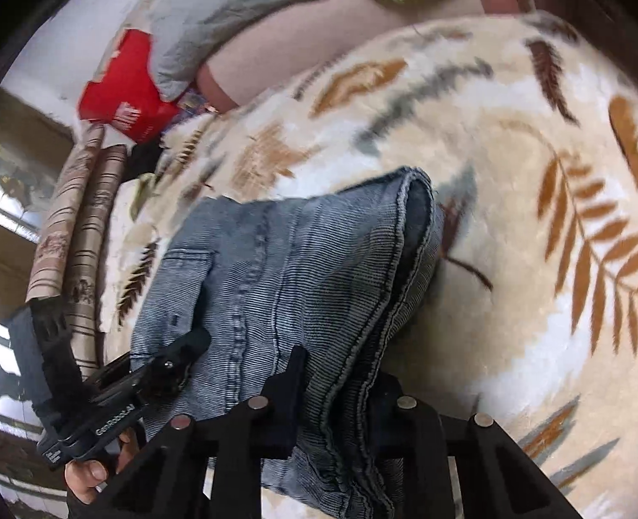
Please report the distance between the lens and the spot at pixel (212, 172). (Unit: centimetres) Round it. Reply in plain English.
Depth: 38 centimetres.
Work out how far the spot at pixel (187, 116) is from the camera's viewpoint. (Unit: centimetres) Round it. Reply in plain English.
Roughly 60 centimetres.
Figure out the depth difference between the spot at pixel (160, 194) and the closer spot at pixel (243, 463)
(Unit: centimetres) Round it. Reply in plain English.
by 43 centimetres
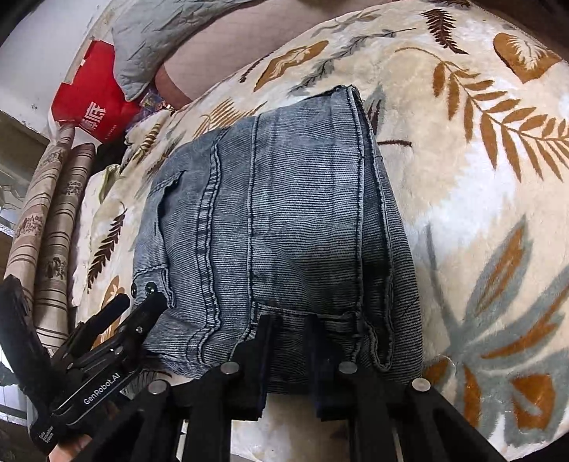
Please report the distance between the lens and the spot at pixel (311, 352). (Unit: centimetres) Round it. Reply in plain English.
Depth: 9 centimetres.
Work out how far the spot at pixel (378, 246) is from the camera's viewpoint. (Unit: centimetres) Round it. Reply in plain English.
Roughly 11 centimetres.
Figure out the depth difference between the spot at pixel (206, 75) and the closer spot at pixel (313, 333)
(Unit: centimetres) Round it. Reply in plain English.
by 45 centimetres
